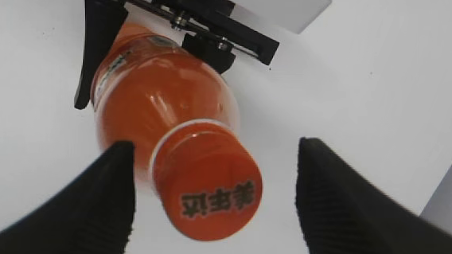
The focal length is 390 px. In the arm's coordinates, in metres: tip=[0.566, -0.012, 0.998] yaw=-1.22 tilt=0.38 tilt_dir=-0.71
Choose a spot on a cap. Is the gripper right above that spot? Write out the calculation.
Cap: at (214, 200)
Where the gripper would land: (219, 170)
Offset right in the image ≈ -0.005 m
Offset up in the image ≈ -0.002 m
Image right, in the arm's axes = (cos(yaw), sin(yaw)) = (cos(-1.22), sin(-1.22)) = (0.344, -0.939)
Image up, in the arm's axes = (-sin(yaw), cos(yaw)) = (0.939, 0.344)
Move = offset right * image right + offset up * image up = -0.005 * (0.344, -0.939) + (-0.002) * (0.939, 0.344) = (-0.004, 0.004) m
Goal = tip + move = (0.566, -0.012) + (-0.004, 0.004) = (0.562, -0.008) m
Distance to move = sqrt((-0.004)^2 + 0.004^2) = 0.006 m
Lined up (within 0.02 m)? 0.006 < 0.02, so yes
